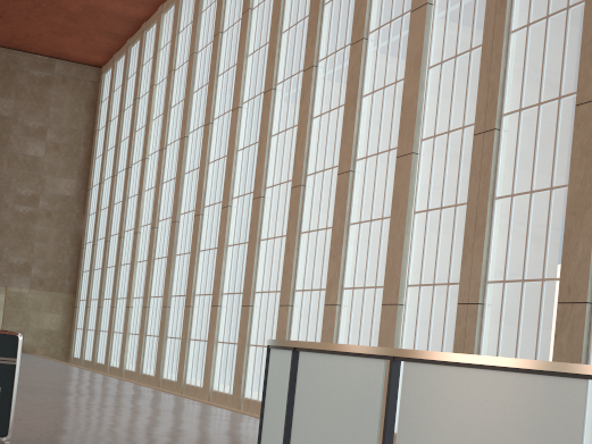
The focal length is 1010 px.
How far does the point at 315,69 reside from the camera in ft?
97.5

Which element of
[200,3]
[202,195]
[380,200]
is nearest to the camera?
[380,200]

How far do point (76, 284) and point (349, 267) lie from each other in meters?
37.2

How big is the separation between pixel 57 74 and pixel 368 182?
39.3 metres

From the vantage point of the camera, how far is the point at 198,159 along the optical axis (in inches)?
1581

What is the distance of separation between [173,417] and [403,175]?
7651 millimetres

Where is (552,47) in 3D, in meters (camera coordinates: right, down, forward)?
(4.80, -3.25, 18.98)

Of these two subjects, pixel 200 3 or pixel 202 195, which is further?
pixel 200 3

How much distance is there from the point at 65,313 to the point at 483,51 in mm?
43372

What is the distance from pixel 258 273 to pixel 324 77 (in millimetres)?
6704

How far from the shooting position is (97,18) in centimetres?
5228

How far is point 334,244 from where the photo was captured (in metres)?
26.5

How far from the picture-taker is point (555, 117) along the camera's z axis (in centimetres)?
1855

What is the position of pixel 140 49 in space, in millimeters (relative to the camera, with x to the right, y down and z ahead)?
(-7816, -8635, 52120)

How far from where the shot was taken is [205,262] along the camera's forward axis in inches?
1474

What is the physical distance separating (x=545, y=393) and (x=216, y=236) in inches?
1124

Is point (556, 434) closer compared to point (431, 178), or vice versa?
point (556, 434)

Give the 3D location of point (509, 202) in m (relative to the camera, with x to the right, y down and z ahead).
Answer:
(4.15, -0.37, 19.48)

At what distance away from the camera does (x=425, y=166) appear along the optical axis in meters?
22.9

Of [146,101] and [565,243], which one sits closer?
[565,243]

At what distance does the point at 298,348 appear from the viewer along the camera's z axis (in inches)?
472

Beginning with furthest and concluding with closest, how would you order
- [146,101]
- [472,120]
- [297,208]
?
[146,101] → [297,208] → [472,120]

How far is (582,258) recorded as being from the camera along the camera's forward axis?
1691cm
